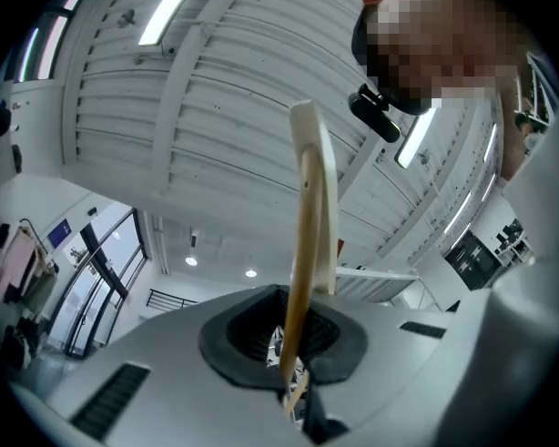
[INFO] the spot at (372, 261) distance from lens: 2.62 metres
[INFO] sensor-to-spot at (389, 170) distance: 1.52 metres
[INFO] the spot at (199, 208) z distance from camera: 1.31 metres
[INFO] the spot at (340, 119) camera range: 1.13 metres
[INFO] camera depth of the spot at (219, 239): 4.23 metres
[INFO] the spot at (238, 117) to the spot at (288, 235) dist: 1.40 metres
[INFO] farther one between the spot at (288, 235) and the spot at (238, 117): the spot at (288, 235)
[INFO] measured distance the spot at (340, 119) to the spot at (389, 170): 1.03 metres
